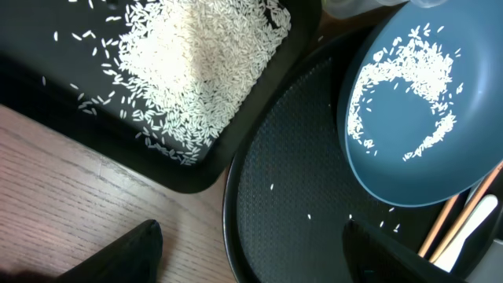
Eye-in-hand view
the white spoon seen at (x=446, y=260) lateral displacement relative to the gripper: Right by 24.9cm.
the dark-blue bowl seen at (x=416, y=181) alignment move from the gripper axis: Right by 17.7cm, down by 8.6cm.
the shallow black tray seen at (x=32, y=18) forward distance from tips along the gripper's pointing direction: 13.3cm.
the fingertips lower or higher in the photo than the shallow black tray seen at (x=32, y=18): Lower.
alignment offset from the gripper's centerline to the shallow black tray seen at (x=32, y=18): Left by 15.9cm, up by 7.2cm.
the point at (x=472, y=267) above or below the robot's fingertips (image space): Below.
